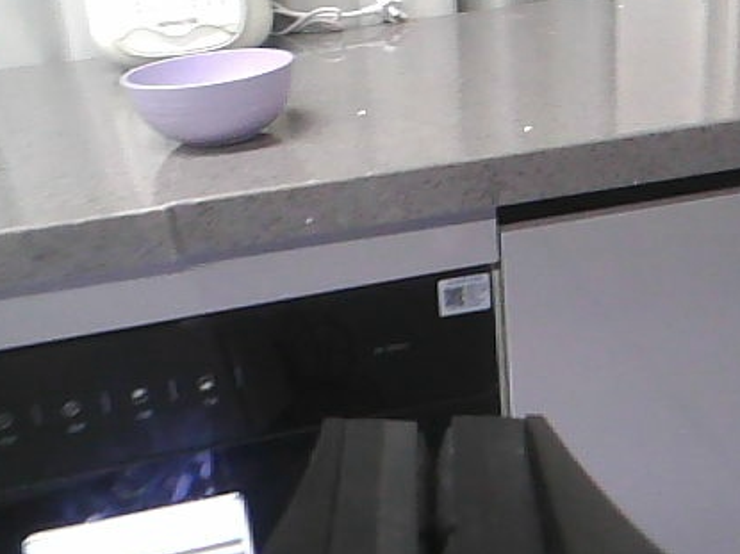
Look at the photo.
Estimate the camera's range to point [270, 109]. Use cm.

70.2 centimetres

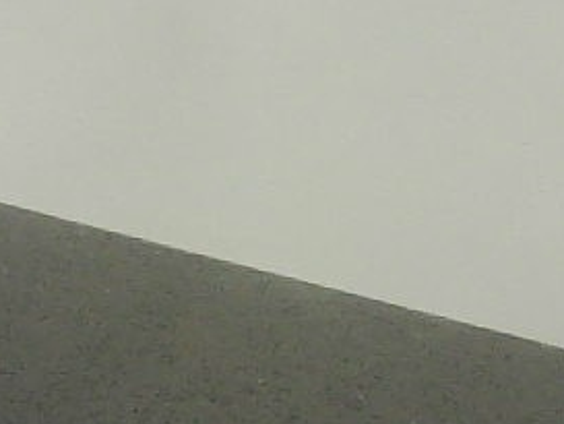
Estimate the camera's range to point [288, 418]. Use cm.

56.4 centimetres

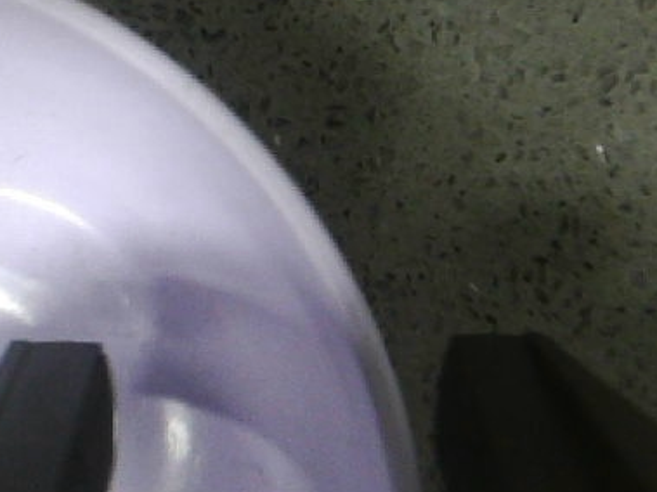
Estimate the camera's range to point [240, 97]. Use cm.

14.9 centimetres

